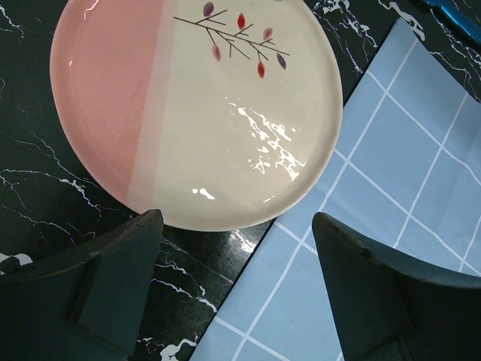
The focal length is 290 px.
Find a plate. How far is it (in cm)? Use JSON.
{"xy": [199, 108], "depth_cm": 21.2}
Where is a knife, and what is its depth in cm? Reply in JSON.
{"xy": [470, 29], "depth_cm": 30.9}
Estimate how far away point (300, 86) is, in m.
0.236
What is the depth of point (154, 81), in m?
0.204
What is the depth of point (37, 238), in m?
0.180
